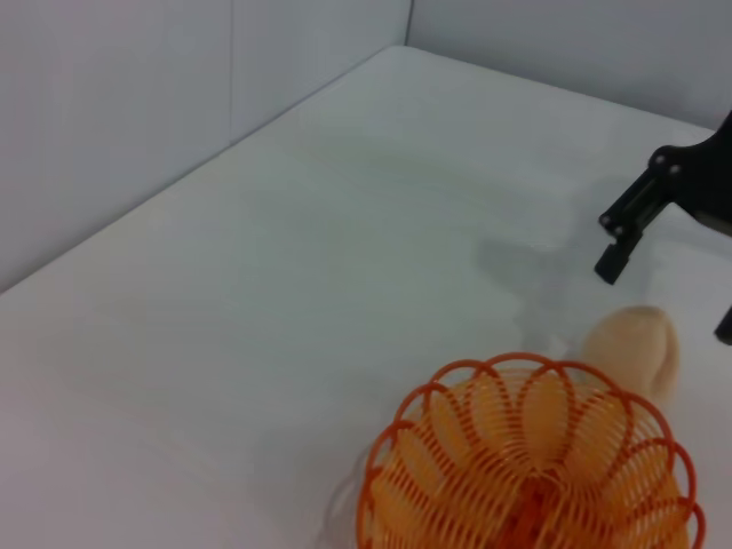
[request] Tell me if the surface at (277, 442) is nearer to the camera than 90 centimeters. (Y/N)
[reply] Y.
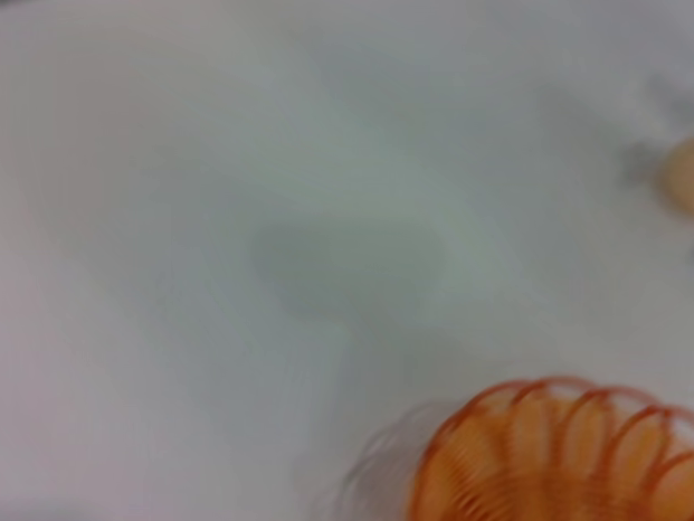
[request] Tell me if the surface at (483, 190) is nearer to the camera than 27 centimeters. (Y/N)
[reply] N.
